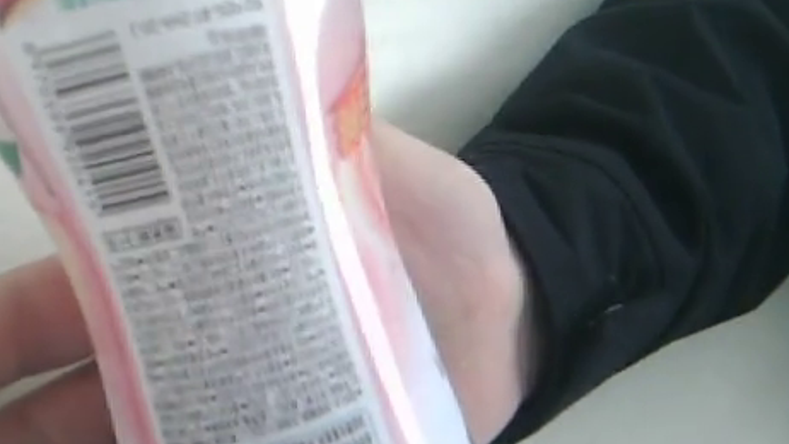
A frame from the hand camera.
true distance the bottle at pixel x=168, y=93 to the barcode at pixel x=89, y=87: 0.009 meters
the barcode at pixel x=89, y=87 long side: 0.020 meters
